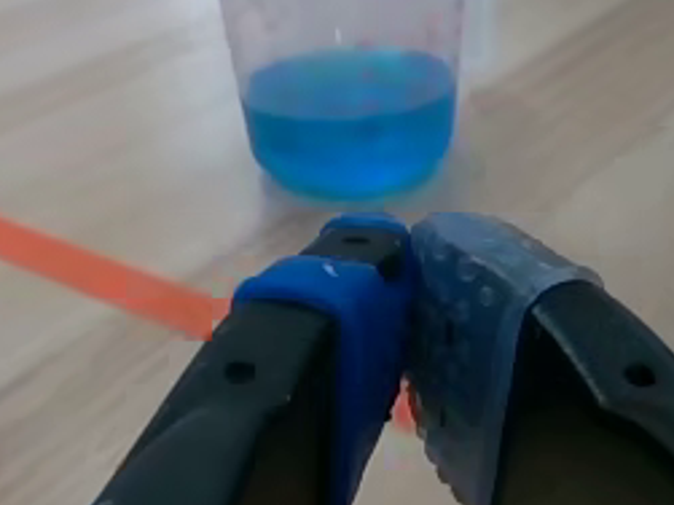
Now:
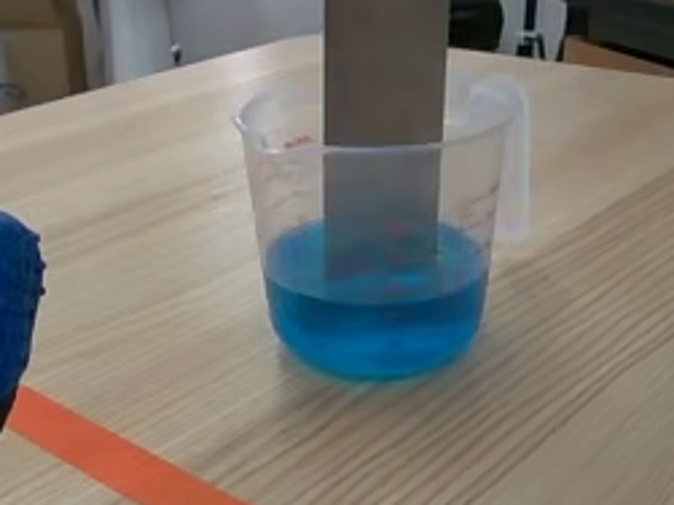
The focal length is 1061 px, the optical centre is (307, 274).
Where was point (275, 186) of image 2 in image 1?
[249, 17]
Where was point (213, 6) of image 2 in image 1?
out of view
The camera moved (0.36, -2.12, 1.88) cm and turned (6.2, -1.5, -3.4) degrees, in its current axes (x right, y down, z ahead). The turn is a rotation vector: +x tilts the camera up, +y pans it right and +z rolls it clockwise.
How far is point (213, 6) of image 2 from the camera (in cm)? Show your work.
Match in image 1: out of view, so can't triangulate
Depth: about 274.5 cm
